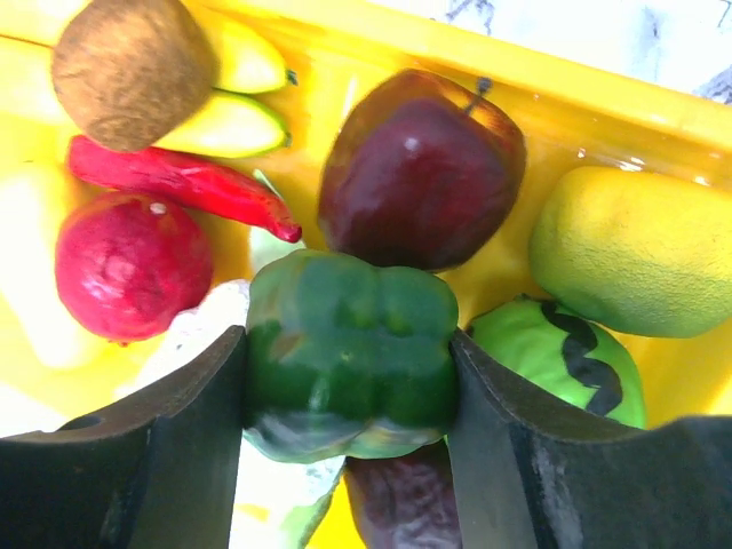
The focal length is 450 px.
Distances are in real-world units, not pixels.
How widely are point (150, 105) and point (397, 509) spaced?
19.9 cm

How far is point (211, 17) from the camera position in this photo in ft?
0.606

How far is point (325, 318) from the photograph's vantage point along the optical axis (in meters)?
0.116

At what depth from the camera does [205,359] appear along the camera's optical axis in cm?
10.4

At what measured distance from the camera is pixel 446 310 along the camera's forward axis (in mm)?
131

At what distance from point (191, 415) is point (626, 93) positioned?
5.77 inches

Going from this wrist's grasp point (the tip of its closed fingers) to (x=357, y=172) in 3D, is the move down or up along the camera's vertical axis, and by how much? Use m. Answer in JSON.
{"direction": "up", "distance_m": 0.055}

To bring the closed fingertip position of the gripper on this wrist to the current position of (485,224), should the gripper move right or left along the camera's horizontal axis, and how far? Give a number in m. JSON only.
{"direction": "right", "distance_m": 0.045}

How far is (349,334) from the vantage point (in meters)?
0.115

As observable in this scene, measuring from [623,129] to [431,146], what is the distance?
0.234 feet

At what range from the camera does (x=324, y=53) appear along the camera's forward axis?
0.205m

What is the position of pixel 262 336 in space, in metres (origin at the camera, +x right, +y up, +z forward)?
(-0.029, -0.016, 0.121)

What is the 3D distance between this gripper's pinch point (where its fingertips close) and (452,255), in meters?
0.045

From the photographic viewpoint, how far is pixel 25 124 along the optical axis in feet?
0.777

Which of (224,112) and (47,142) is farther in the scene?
(47,142)

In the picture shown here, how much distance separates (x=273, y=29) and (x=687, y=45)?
16.9cm

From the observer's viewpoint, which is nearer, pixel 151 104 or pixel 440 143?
pixel 440 143

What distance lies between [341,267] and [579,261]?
87mm

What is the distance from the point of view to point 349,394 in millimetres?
108

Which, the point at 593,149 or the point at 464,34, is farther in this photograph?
the point at 593,149

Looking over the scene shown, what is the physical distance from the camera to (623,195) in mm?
149

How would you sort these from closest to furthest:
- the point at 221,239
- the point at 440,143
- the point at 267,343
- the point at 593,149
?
the point at 267,343
the point at 440,143
the point at 593,149
the point at 221,239

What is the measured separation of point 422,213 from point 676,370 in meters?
0.123

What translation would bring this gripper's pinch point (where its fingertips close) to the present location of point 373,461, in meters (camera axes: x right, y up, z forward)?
(0.008, -0.067, 0.062)

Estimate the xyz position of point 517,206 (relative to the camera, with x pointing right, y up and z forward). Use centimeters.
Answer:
(6.7, 3.2, 20.2)

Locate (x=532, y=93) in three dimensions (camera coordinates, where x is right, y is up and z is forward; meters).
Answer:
(0.054, 0.060, 0.147)

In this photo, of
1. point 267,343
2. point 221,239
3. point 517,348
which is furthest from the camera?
point 221,239
